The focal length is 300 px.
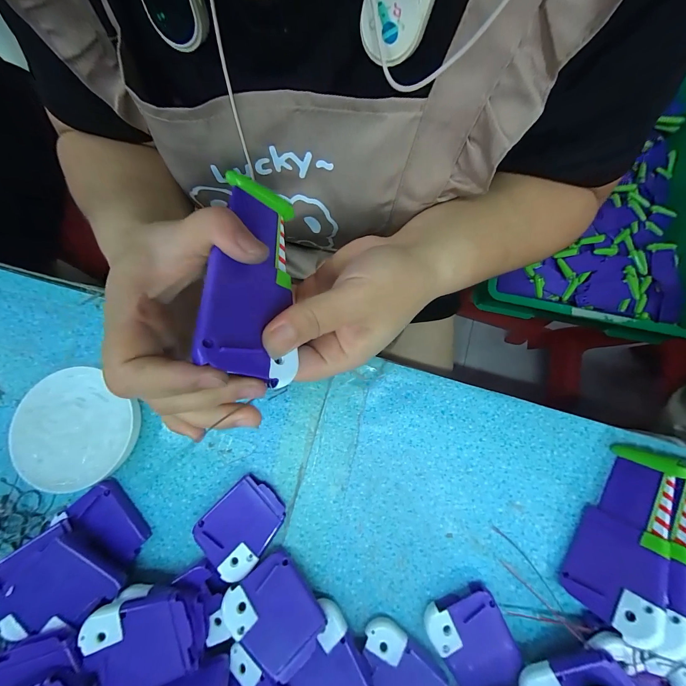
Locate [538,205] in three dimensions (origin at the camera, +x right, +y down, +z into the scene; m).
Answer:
(0.148, -0.104, 0.230)

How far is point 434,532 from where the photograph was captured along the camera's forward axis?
0.770 feet

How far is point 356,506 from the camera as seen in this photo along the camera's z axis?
0.786ft

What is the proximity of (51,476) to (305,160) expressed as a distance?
0.297 meters

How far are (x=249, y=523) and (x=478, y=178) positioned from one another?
28.2 centimetres

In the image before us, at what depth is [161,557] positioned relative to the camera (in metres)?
0.231

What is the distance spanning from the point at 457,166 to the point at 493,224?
0.157 ft

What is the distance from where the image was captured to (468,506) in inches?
9.41

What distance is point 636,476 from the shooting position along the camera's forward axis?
0.746 feet

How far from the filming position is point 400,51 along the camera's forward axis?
13.7cm

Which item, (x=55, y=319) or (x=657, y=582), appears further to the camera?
(x=55, y=319)

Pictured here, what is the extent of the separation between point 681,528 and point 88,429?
1.413 feet

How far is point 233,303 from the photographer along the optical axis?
0.147m

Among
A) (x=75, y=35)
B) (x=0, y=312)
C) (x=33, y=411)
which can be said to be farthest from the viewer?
(x=0, y=312)

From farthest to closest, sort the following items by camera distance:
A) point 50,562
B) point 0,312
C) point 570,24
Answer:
point 0,312
point 50,562
point 570,24

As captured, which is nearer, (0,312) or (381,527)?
(381,527)

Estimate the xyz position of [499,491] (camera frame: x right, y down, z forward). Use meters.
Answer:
(0.124, 0.118, 0.241)

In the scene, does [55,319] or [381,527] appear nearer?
[381,527]

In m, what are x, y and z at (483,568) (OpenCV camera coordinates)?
(0.106, 0.170, 0.229)

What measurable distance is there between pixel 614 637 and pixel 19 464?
0.429m

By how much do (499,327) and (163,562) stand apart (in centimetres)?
108.6

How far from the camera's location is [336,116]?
0.185m

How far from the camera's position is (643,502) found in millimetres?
217
